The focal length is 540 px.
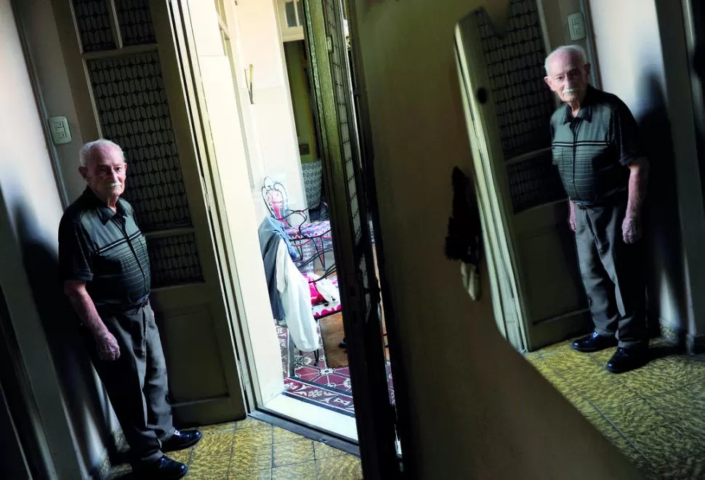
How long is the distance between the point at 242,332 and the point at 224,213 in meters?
0.66

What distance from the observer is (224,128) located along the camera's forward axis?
9.68 feet

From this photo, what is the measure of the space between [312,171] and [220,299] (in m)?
5.68

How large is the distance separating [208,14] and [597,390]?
9.93ft

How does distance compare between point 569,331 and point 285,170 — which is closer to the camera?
point 569,331

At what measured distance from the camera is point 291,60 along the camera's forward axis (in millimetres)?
8641

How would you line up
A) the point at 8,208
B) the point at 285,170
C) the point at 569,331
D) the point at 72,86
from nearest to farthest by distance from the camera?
the point at 569,331, the point at 8,208, the point at 72,86, the point at 285,170

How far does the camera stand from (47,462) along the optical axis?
228cm

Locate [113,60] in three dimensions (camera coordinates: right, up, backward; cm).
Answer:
(-114, 85, -258)

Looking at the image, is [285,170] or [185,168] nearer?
[185,168]

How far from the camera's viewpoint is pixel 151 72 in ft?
8.52

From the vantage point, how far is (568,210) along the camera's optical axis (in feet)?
1.32

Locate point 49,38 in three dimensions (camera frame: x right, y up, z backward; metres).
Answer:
(-1.40, 0.93, -2.50)

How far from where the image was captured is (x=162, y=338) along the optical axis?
283 centimetres

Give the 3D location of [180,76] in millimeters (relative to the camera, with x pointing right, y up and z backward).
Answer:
(-824, 784, -2605)

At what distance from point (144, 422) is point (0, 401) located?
0.62m

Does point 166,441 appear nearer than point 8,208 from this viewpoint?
No

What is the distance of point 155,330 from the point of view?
2656mm

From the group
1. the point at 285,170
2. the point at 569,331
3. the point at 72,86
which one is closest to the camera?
the point at 569,331

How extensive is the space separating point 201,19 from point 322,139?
1.99 meters

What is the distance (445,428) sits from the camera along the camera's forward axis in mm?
1004

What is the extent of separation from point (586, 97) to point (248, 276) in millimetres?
2865

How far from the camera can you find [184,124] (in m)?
2.64
